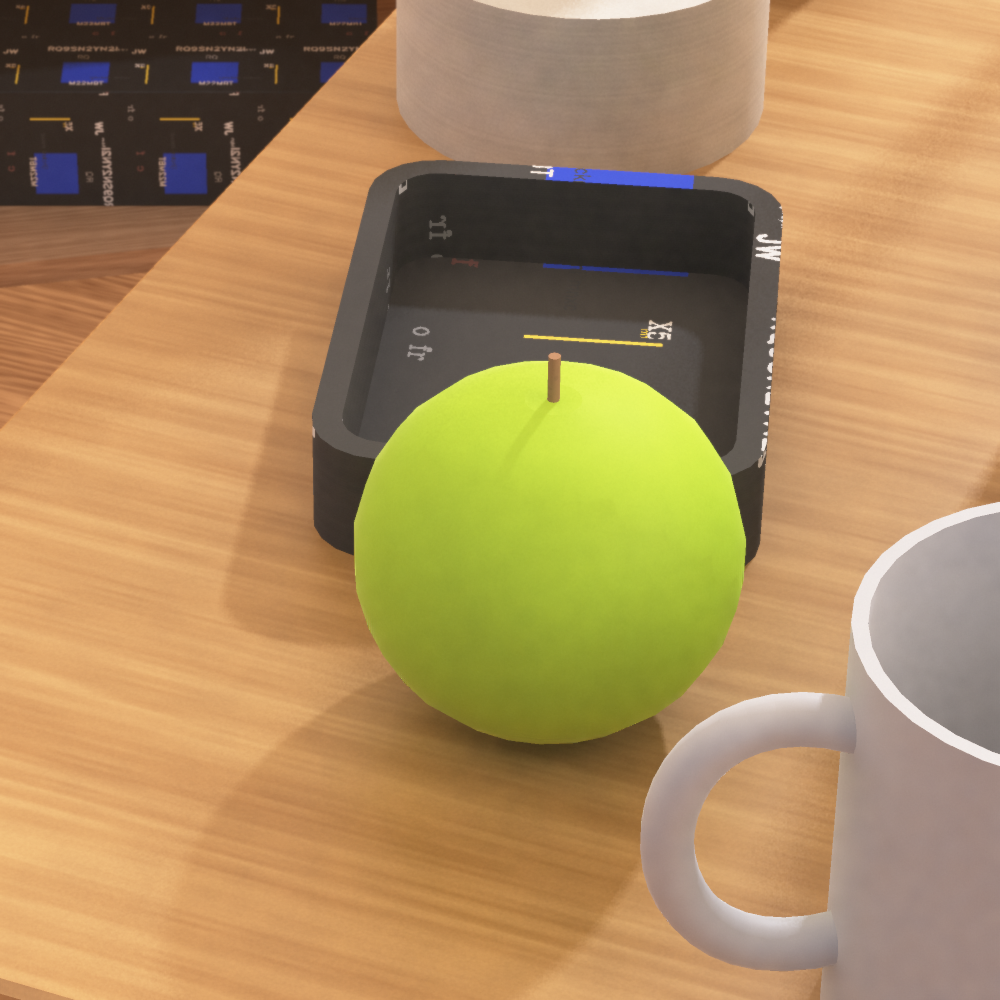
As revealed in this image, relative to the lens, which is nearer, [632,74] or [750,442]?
[750,442]

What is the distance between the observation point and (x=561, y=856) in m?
0.765

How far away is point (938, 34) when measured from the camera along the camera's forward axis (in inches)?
41.81

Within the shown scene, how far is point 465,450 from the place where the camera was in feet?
2.494

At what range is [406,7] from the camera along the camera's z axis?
0.996 m

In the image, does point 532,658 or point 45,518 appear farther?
point 45,518

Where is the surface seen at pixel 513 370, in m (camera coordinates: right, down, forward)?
(0.003, -0.026, 0.780)

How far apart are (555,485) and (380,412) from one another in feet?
0.484

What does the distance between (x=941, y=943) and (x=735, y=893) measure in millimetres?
87

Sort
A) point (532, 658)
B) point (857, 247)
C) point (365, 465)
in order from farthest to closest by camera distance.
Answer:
point (857, 247), point (365, 465), point (532, 658)

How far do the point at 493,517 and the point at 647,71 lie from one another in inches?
9.87

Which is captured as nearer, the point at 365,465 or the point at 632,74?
the point at 365,465

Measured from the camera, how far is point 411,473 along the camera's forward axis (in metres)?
0.765

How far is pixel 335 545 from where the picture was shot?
2.795 ft

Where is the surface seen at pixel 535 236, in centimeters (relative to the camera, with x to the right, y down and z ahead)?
(0.9, -6.5, 94.6)

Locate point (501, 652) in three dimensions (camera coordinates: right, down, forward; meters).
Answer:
(0.000, 0.030, 0.755)

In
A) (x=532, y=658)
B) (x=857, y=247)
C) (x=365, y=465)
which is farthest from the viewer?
(x=857, y=247)

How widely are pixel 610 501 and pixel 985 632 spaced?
0.078m

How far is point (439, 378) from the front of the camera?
0.906m

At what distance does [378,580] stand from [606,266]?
0.201 metres

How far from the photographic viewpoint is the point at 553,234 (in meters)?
0.945

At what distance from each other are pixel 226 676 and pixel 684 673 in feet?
0.339

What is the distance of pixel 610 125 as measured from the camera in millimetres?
979
